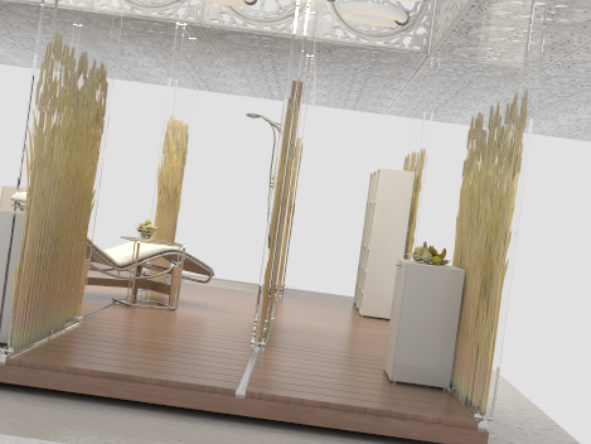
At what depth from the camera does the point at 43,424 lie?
5.08 metres

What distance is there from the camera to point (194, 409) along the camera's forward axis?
593cm

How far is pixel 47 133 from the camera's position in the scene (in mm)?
5907

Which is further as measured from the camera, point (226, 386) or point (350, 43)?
point (350, 43)

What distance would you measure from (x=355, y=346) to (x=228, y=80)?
9.36 m

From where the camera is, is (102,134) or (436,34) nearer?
(102,134)

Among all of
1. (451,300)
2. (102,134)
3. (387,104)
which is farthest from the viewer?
(387,104)

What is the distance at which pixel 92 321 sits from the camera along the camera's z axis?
7773mm

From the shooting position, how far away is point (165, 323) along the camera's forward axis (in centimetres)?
821

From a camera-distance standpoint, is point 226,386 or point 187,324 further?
point 187,324

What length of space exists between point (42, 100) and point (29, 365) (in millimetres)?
1368

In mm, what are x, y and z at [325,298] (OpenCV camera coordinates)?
(345, 872, 12786)

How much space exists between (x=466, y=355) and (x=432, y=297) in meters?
0.54

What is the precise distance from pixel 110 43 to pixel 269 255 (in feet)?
5.81

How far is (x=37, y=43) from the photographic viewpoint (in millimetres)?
5767

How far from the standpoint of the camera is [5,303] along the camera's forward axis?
5.80 m

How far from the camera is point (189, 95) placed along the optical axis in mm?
11863

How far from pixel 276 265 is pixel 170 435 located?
9.37ft

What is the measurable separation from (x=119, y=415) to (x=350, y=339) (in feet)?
11.6

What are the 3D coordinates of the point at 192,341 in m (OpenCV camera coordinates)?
(-0.69, 0.79, 7.41)

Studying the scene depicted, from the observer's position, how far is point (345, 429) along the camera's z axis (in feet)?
18.6

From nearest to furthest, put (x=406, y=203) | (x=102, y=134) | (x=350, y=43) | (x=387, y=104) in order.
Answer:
(x=102, y=134) < (x=406, y=203) < (x=350, y=43) < (x=387, y=104)

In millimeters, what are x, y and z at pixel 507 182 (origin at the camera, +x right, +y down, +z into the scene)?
(1079, -202, 5707)
